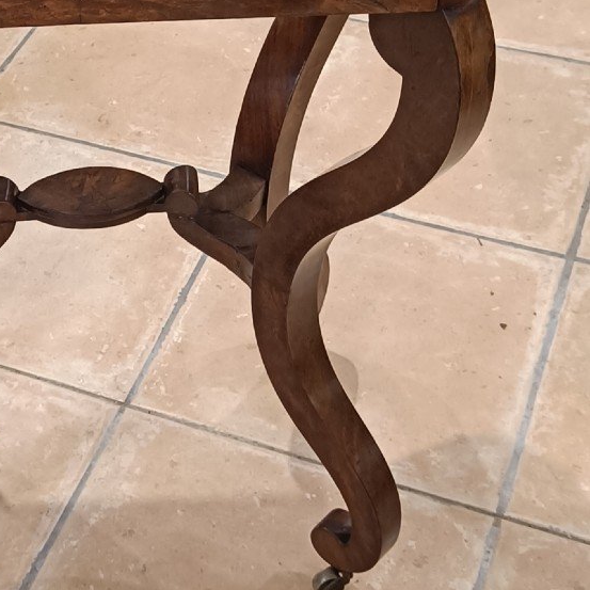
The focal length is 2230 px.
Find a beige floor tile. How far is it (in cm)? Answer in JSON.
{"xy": [386, 352], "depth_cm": 195.0}
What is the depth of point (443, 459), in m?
1.841
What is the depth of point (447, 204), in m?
2.129
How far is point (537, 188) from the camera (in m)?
2.148
